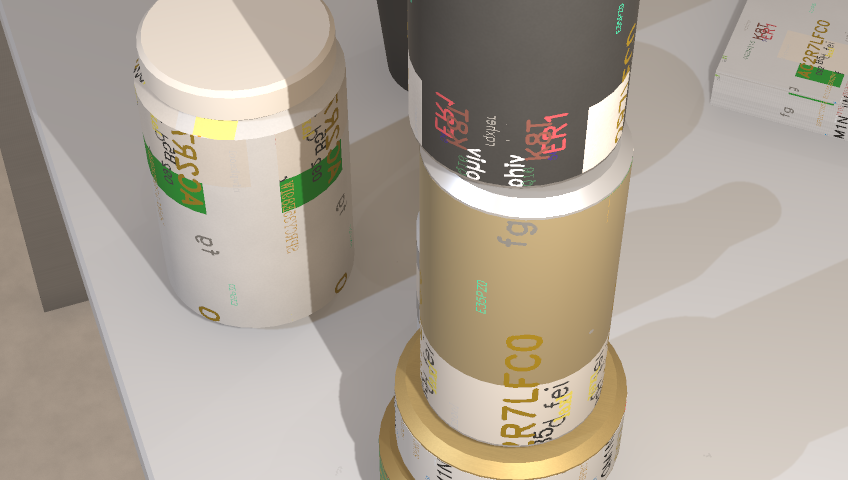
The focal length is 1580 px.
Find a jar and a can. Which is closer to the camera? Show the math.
Jar: at (248, 155), depth ≈ 60.0 cm
Can: at (518, 298), depth ≈ 49.0 cm
Compare the depths: 49.0 < 60.0
Answer: can
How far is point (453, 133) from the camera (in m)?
0.454
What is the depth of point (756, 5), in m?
0.801
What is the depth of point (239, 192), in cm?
61.4
